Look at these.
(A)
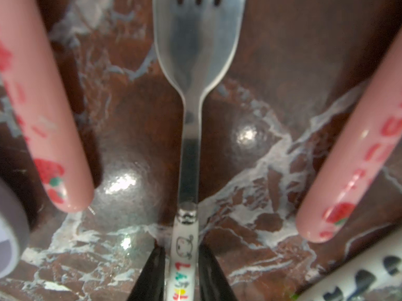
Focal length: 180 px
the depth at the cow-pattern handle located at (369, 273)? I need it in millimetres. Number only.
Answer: 96
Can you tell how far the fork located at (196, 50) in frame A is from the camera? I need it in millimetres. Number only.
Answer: 52
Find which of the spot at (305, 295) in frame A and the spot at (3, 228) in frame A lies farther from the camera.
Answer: spot at (305, 295) in frame A
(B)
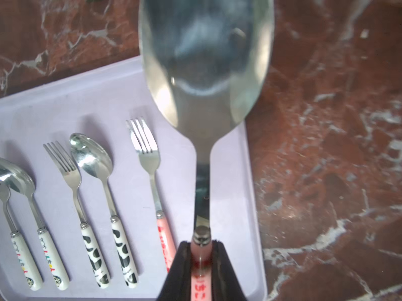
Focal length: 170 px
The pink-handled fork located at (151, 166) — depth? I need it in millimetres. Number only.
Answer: 182
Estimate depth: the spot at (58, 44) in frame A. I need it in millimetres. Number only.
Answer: 48
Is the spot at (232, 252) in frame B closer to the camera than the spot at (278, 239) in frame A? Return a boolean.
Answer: false
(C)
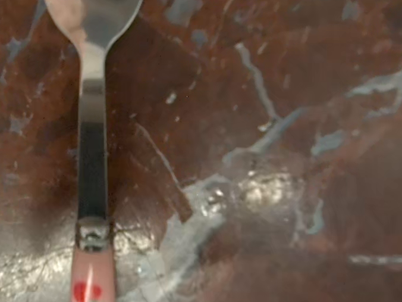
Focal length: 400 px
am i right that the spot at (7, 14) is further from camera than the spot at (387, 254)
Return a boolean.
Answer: false
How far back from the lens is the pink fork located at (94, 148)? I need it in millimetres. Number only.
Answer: 93
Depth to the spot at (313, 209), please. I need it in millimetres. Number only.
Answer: 116
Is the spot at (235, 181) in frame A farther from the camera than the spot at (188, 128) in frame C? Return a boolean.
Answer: false
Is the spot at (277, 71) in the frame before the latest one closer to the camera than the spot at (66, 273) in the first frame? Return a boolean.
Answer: false
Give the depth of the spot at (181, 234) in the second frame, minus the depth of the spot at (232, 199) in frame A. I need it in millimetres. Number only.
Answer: 114
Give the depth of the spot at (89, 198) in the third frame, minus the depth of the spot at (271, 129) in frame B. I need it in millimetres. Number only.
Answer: -61
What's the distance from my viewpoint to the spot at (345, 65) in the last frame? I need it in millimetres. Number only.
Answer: 104
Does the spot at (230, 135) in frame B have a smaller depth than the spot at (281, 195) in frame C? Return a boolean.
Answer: false
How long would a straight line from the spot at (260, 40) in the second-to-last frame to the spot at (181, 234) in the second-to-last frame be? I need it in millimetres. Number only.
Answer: 187
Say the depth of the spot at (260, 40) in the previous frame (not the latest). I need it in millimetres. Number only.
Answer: 97
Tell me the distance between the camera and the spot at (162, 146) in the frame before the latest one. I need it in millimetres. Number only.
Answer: 175
